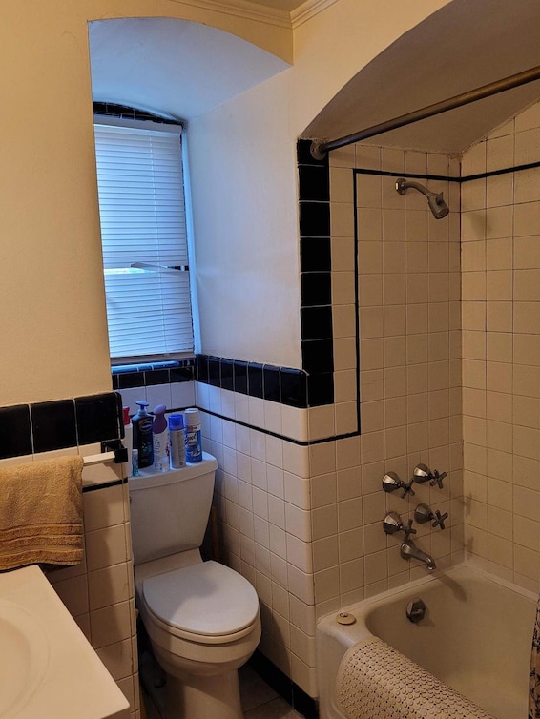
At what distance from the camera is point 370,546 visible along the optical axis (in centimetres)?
214

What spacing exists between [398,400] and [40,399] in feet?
4.02

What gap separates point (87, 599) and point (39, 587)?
36 centimetres

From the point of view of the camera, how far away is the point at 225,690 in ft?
6.60

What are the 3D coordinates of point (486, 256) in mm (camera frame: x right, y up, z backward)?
(796, 382, -2218)

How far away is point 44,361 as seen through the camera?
157 cm

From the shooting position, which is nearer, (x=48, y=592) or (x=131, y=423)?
(x=48, y=592)

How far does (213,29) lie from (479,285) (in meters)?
1.28

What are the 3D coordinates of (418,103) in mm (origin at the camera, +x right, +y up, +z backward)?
(477, 824, -1932)

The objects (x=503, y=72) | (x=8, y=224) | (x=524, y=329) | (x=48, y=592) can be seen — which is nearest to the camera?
(x=48, y=592)

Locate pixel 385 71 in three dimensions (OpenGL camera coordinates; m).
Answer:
(0.33, 0.82, -1.72)

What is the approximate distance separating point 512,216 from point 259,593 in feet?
5.49

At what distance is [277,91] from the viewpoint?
2.00 metres

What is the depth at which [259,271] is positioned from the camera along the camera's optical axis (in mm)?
2141

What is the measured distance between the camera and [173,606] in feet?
6.52

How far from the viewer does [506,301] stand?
7.09 ft

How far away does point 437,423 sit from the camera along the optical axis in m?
2.29

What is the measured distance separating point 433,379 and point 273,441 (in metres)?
0.66

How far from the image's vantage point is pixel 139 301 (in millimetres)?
2519

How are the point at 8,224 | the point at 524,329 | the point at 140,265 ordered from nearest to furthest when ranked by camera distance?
1. the point at 8,224
2. the point at 524,329
3. the point at 140,265

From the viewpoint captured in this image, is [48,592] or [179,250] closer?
[48,592]

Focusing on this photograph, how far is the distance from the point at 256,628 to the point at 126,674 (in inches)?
17.6
